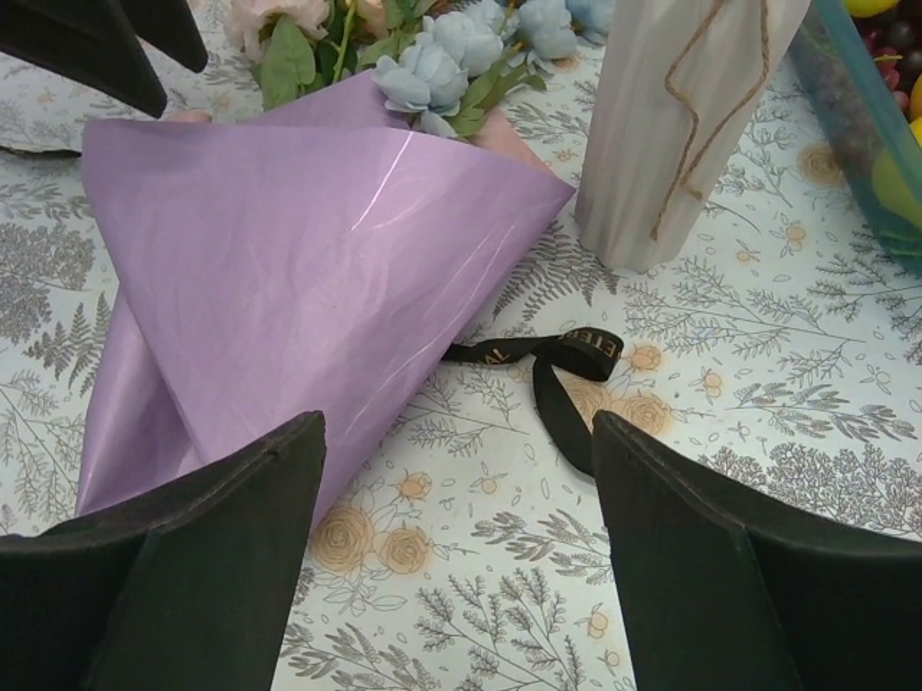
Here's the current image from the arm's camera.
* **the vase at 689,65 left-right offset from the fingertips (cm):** 9.5 to the right
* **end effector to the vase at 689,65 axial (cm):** 16.1
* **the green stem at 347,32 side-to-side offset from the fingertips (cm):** 9.2 to the left
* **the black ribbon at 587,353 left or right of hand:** right
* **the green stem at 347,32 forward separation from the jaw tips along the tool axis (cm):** 40.8
